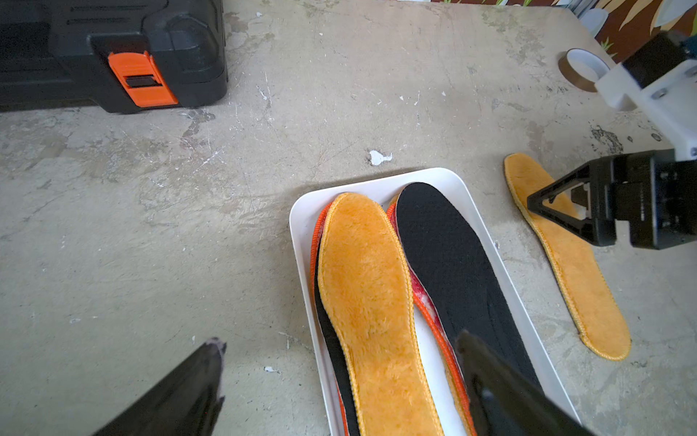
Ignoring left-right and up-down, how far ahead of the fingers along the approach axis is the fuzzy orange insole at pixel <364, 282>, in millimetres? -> 100 millimetres
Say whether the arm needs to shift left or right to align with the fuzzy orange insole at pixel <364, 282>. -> Right
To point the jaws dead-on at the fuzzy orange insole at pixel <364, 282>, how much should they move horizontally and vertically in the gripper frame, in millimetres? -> Right by 16 millimetres; down by 56 millimetres
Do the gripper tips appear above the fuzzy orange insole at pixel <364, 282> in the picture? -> No
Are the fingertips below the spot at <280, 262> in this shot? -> Yes
